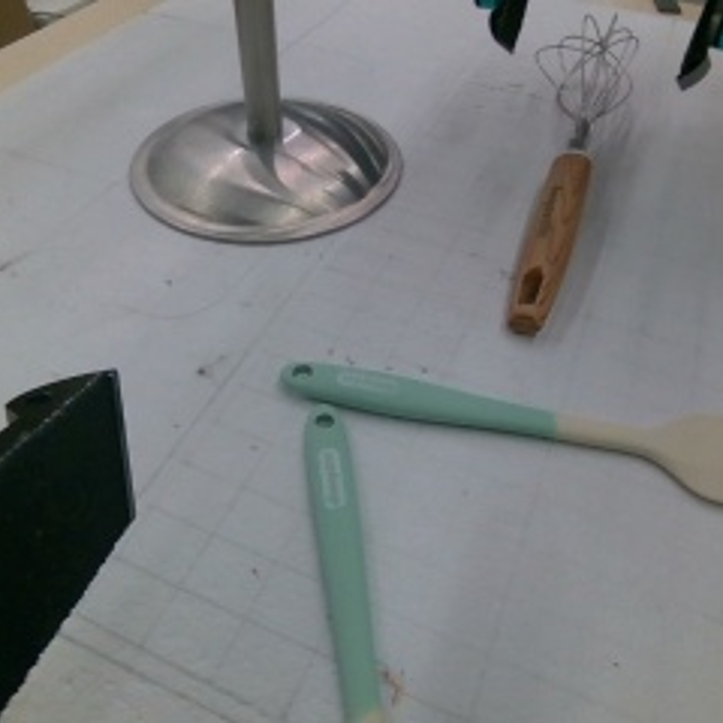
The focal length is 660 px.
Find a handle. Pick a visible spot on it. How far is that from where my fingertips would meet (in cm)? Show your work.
Where the fingertips would meet: at (432, 404), depth ≈ 11.4 cm
Handle: at (561, 203), depth ≈ 31.1 cm
Forward = object depth - fingertip depth = 31.1 - 11.4 = 19.7 cm
Right of the fingertips ≈ 7.8 cm
Down from the fingertips ≈ -8.3 cm
Total distance = √(forward² + right² + down²) = √(19.7² + 7.8² + (-8.3)²) = 22.8 cm
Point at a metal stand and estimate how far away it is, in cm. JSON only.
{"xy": [266, 170], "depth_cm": 35.0}
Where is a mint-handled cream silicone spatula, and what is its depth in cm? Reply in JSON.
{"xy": [706, 447], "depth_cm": 24.4}
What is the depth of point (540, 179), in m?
0.365
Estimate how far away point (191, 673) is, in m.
0.186
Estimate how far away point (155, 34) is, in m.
0.475
